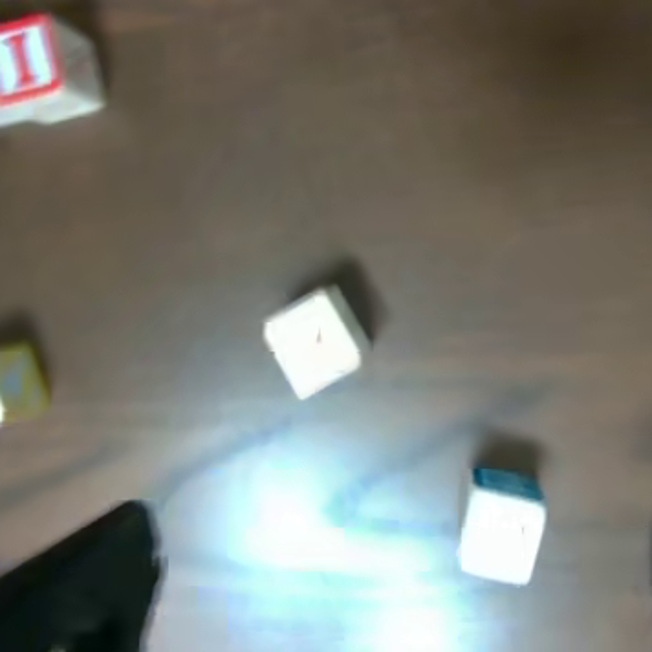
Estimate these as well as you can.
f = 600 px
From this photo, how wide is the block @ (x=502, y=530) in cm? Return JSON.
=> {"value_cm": 3.1}
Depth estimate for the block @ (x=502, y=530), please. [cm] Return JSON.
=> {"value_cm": 23.4}
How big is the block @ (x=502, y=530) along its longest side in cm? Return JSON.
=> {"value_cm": 4.4}
